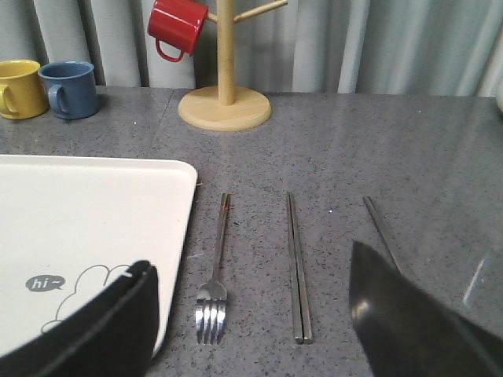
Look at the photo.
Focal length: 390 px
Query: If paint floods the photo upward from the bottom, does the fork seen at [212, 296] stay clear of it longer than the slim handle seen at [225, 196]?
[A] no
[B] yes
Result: A
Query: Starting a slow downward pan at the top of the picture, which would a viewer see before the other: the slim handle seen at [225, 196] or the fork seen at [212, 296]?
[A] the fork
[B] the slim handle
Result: B
